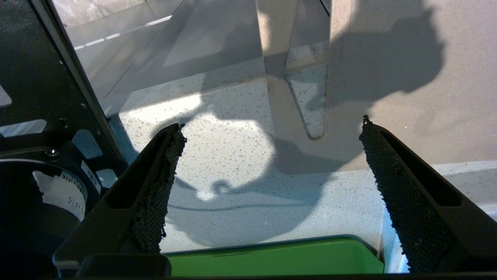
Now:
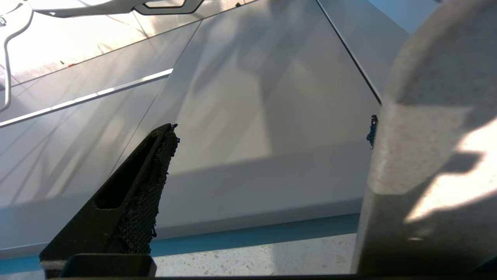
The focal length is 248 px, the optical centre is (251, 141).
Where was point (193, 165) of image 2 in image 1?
[190, 57]
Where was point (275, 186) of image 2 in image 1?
[247, 56]
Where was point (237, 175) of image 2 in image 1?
[221, 56]
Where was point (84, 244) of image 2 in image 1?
on the gripper
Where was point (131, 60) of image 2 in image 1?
[133, 16]
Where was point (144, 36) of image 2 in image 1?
[142, 1]
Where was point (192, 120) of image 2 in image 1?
[188, 38]
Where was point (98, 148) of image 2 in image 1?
[112, 64]
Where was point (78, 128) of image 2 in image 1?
[92, 58]
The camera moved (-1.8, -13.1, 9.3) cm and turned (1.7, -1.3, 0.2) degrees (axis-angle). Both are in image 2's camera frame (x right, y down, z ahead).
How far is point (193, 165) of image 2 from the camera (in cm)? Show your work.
Match in image 1: (190, 57)
Lens distortion: small
Corrected for the turn = (190, 57) rotated by (-1.7, 1.3, -0.2) degrees = (196, 66)
Shift in y = 66 - 165 = -99 px
Pixels from centre = 66 - 141 = -75 px
Depth = (focal length × move down - pixels from centre × move ahead) / shift = (248 × (-13.1) - (-75) × 9.3) / (-99) = (-3248.8 - (-697.5)) / (-99) = -2551.3 / (-99) = 25.8 cm
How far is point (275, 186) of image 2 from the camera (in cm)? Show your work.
Match in image 1: (247, 56)
Lens distortion: small
Corrected for the turn = (247, 56) rotated by (-1.7, 1.3, -0.2) degrees = (252, 64)
Shift in y = 64 - 186 = -122 px
Pixels from centre = 64 - 141 = -77 px
Depth = (focal length × move down - pixels from centre × move ahead) / shift = (248 × (-13.1) - (-77) × 9.3) / (-122) = (-3248.8 - (-716.1)) / (-122) = -2532.7 / (-122) = 20.8 cm
